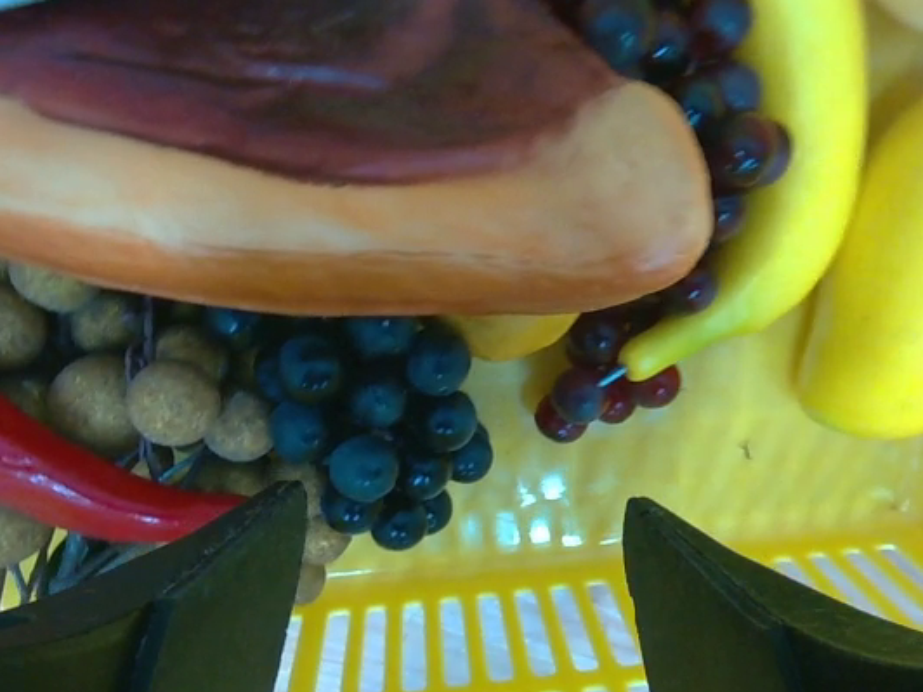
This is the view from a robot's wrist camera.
**Is the TCP nearer the yellow oval fruit located at (x=908, y=351) or the yellow basket located at (x=464, y=684)? Reply in plain English.**
The hand is nearer to either the yellow oval fruit located at (x=908, y=351) or the yellow basket located at (x=464, y=684), and that one is the yellow basket.

